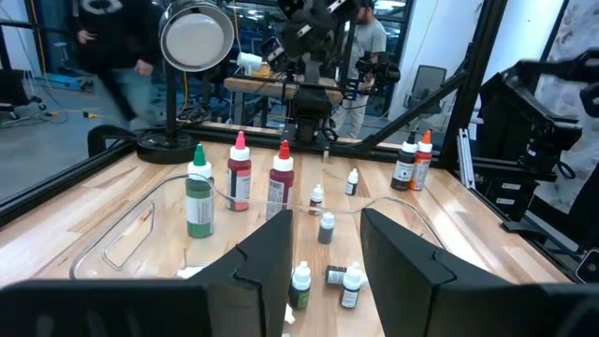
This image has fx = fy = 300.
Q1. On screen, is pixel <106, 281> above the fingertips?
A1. No.

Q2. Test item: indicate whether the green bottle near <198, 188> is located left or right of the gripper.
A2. Left.

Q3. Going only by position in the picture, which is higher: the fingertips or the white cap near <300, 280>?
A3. The fingertips.

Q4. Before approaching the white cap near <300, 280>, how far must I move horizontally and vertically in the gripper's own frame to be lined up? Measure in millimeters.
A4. 12 mm to the left, 145 mm down.

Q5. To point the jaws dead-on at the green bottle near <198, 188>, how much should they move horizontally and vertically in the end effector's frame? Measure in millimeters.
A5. 137 mm to the left, 90 mm down.

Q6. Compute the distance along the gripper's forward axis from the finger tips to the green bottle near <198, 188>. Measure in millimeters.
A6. Around 242 mm.

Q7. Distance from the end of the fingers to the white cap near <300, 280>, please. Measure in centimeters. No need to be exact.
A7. Around 21 cm.

